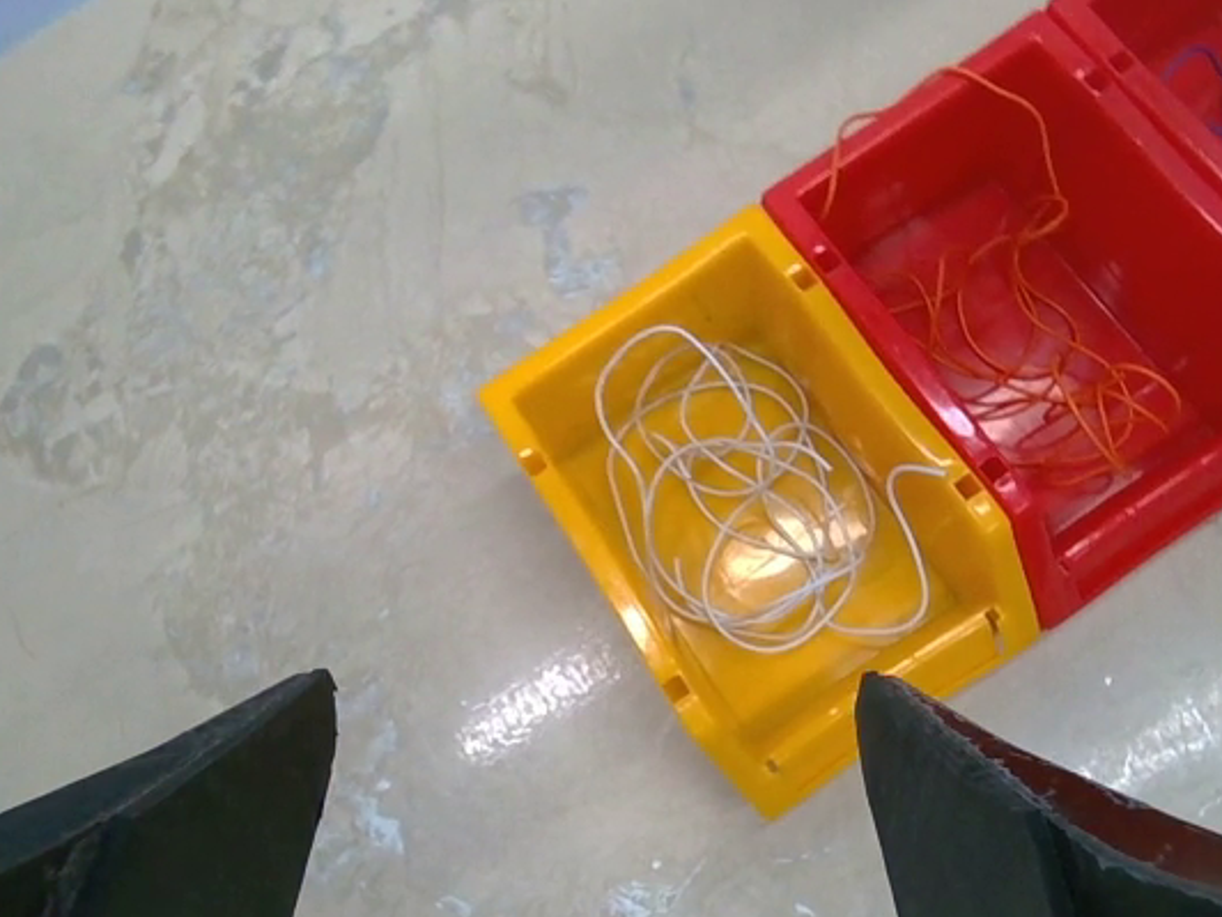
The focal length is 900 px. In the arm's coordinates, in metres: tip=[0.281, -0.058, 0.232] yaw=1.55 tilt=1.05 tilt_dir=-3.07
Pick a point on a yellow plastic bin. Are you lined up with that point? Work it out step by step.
Yellow plastic bin: pixel (768, 713)
Spot straight below the gripper: (680, 705)
Error right in the image: about 0.027 m
Error up in the image: about -0.002 m
Image right, in the arm's axes = (cos(yaw), sin(yaw)) = (cos(1.55), sin(1.55)) = (0.021, 1.000)
Image up, in the arm's axes = (-sin(yaw), cos(yaw)) = (-1.000, 0.021)
Move = error right * image right + error up * image up = 0.027 * (0.021, 1.000) + (-0.002) * (-1.000, 0.021) = (0.003, 0.027) m
New position = tip + move = (0.281, -0.058) + (0.003, 0.027) = (0.284, -0.031) m
Distance to move = sqrt(0.003^2 + 0.027^2) = 0.027 m
Lined up (within 0.02 m)? 0.027 >= 0.02, so no
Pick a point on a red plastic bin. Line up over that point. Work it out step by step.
Red plastic bin: pixel (1174, 288)
Spot straight below the gripper: (680, 705)
Error right in the image: about 0.176 m
Error up in the image: about 0.145 m
Image right, in the arm's axes = (cos(yaw), sin(yaw)) = (cos(1.55), sin(1.55)) = (0.021, 1.000)
Image up, in the arm's axes = (-sin(yaw), cos(yaw)) = (-1.000, 0.021)
Move = error right * image right + error up * image up = 0.176 * (0.021, 1.000) + 0.145 * (-1.000, 0.021) = (-0.141, 0.179) m
New position = tip + move = (0.281, -0.058) + (-0.141, 0.179) = (0.140, 0.121) m
Distance to move = sqrt((-0.141)^2 + 0.179^2) = 0.228 m
Lined up before moving (within 0.02 m)? 0.228 >= 0.02, so no
